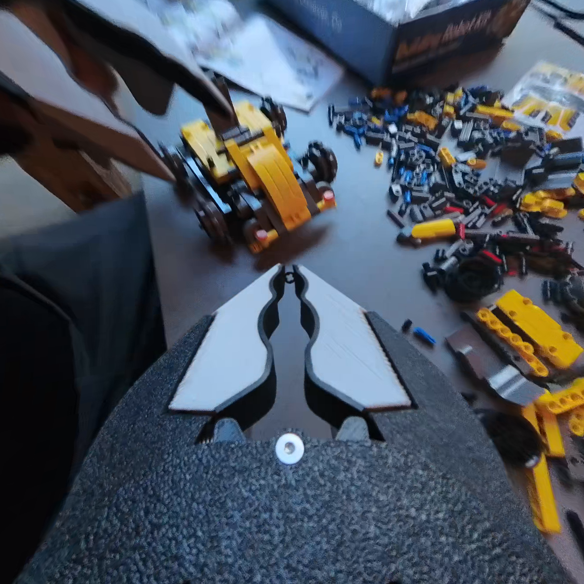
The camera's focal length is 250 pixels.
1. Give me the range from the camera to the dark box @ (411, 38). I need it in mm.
The distance between the lens and the dark box @ (411, 38) is 251mm.
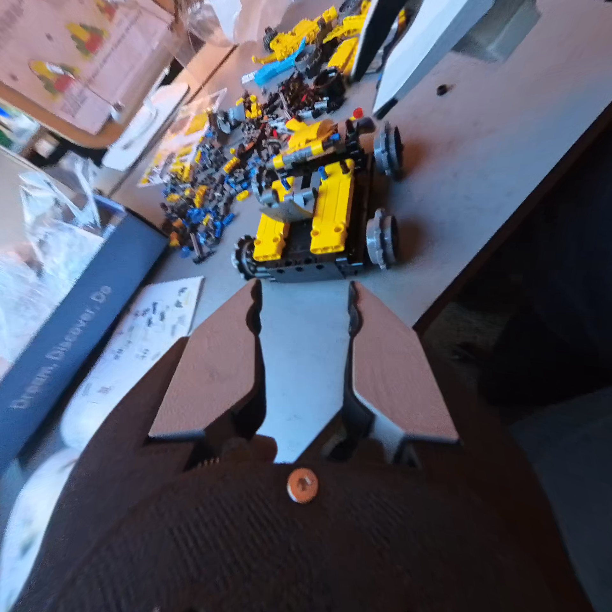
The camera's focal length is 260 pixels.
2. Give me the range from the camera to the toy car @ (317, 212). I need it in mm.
The distance between the lens and the toy car @ (317, 212) is 180mm.
